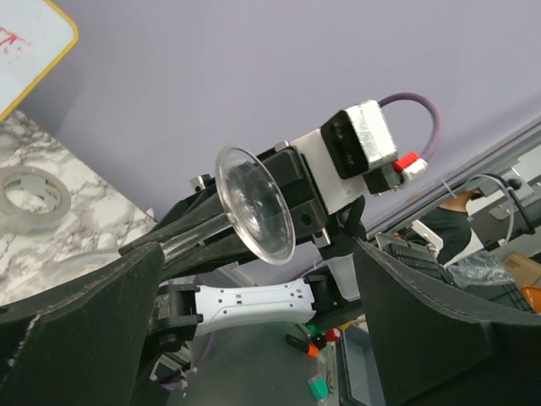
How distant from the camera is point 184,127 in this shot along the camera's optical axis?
2.184ft

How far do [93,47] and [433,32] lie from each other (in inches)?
23.41

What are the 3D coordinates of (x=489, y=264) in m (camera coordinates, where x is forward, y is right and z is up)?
(2.279, 1.505, -0.397)

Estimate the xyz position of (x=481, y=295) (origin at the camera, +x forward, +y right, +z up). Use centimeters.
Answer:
(216.6, 137.5, -58.4)

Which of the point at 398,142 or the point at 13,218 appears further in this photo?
the point at 398,142

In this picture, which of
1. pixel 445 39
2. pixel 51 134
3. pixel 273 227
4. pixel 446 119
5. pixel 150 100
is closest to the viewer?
pixel 273 227

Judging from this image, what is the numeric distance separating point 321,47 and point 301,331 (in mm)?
693

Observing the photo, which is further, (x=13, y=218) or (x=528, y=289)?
(x=528, y=289)

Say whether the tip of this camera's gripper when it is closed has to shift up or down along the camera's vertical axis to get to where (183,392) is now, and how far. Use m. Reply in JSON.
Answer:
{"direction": "down", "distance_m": 0.288}

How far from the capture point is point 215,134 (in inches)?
26.25

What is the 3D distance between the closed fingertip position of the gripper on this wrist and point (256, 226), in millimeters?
29

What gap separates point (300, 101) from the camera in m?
0.613

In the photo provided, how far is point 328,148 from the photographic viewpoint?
0.229 meters

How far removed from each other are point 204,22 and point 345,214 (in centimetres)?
43.4

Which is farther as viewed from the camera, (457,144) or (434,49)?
(457,144)

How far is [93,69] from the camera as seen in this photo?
625 millimetres

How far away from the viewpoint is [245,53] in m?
0.579

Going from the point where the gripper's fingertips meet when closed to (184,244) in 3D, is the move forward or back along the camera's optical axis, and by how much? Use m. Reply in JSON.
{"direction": "forward", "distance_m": 0.046}

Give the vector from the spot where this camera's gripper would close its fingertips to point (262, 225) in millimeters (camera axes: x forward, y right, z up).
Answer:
(33, 1, 9)

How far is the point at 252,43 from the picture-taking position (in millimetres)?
569

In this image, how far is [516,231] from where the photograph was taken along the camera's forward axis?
480 mm

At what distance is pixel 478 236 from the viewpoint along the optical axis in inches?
23.57

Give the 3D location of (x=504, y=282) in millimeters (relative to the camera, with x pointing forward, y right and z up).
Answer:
(2114, 1491, -483)

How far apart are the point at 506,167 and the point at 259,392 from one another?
650 mm

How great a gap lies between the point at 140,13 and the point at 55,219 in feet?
1.228

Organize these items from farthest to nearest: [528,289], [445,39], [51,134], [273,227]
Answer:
1. [528,289]
2. [51,134]
3. [445,39]
4. [273,227]

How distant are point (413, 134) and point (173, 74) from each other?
0.465m
